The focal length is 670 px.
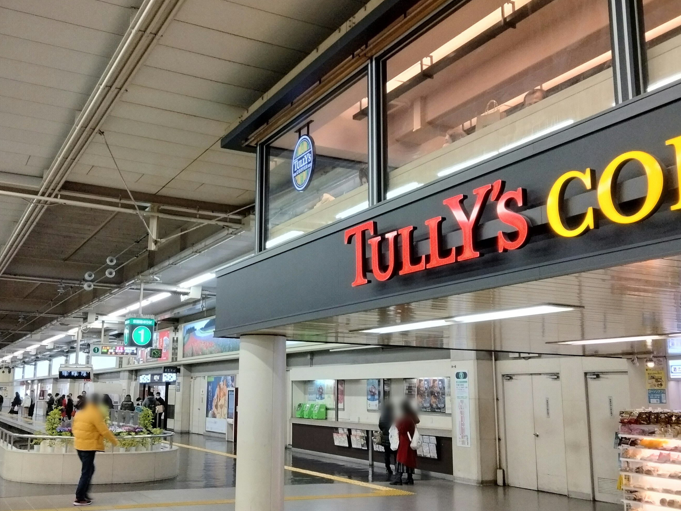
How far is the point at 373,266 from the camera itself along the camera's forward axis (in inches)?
194

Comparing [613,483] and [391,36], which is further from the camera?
[613,483]

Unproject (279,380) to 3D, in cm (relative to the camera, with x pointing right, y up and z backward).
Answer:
(-65, -134, -709)

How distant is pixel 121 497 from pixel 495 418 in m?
7.00

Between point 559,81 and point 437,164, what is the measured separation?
1112mm

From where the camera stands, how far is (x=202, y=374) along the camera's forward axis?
2576 centimetres

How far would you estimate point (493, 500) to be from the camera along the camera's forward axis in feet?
35.4

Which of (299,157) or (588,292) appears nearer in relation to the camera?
(588,292)

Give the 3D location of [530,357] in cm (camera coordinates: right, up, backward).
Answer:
(340, -184, -1240)

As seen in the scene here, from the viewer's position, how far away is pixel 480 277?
13.5 feet

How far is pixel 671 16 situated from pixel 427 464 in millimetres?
12026

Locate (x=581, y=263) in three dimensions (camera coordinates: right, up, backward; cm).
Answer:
(122, -4, -353)

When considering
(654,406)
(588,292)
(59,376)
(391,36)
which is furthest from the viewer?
(59,376)

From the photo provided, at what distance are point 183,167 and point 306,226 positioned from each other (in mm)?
4074

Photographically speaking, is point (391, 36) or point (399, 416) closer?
point (391, 36)

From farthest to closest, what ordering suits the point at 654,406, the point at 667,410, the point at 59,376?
the point at 59,376, the point at 654,406, the point at 667,410

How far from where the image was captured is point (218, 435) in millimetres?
24503

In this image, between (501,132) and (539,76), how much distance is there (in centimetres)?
40

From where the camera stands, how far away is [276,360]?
7.12m

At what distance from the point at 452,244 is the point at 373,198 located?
131 cm

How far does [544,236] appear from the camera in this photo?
148 inches

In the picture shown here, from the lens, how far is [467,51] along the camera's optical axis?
5.00 metres

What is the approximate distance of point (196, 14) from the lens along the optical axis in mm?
5975
